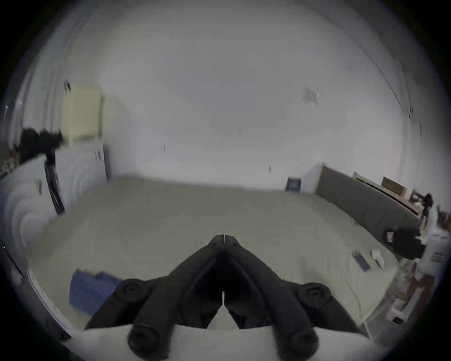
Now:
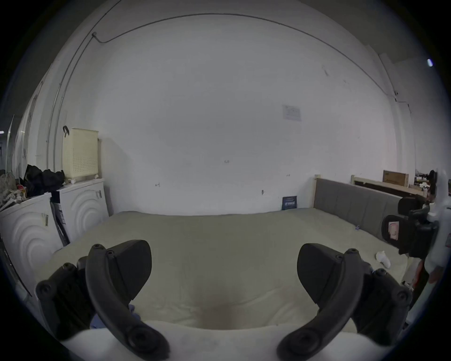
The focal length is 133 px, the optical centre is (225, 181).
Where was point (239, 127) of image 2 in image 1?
[257, 99]
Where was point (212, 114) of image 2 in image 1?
[231, 81]
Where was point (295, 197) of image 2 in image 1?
[300, 180]
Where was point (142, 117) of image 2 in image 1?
[153, 75]
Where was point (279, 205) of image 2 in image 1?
[284, 185]
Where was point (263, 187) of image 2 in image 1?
[271, 164]
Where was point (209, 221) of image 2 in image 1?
[214, 191]
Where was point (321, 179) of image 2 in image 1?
[328, 168]
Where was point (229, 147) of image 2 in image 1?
[243, 117]
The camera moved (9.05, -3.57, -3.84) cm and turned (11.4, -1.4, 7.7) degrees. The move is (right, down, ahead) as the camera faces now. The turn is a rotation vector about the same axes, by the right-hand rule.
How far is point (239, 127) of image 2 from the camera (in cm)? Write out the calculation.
Same point in image 1: (257, 99)
Lens distortion: too large to triangulate
Depth by eye ≈ 112.7 cm
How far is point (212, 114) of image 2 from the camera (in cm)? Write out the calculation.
Same point in image 1: (231, 81)
Lens distortion: too large to triangulate
Depth by eye ≈ 108.6 cm
